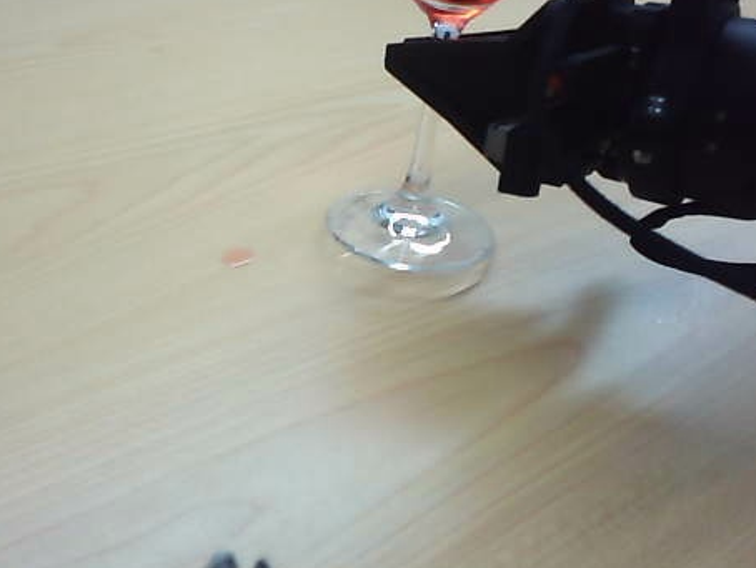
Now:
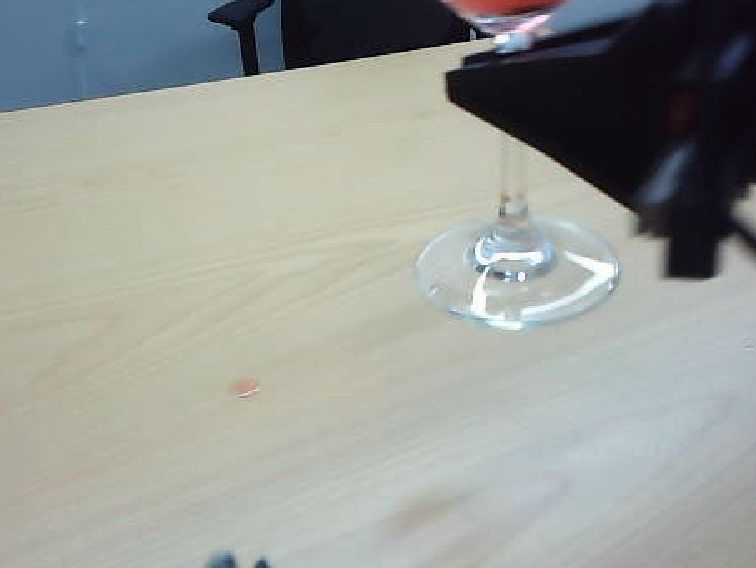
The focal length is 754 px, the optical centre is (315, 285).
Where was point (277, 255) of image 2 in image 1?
[271, 120]
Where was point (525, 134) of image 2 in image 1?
moved
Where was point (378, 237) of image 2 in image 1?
[381, 101]
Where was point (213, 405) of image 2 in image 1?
[204, 274]
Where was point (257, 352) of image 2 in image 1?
[250, 220]
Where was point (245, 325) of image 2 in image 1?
[238, 193]
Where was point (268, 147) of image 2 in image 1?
[262, 6]
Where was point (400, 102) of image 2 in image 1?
out of view
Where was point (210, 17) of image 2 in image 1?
out of view
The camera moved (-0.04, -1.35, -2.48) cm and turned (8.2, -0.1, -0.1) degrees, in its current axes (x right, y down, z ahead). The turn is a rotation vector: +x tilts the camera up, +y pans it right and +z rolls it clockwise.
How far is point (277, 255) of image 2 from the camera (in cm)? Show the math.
Same point in image 1: (271, 120)
Lens distortion: small
With the camera's turn undone = (271, 120) rotated by (-8.2, 0.1, 0.1) degrees = (273, 230)
Disparity in y = 230 - 255 = -25 px
Pixels from centre = 230 - 285 = -55 px
Depth = (focal length · move down - pixels from centre · move ahead) / disparity = (754 · (-1.35) - (-55) · (-2.48)) / (-25) = (-1017.9 - 136.4) / (-25) = -1154.3 / (-25) = 46.2 cm
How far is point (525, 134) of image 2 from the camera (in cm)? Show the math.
Same point in image 1: it moved, so can't triangulate
Depth by eye ≈ 23.4 cm
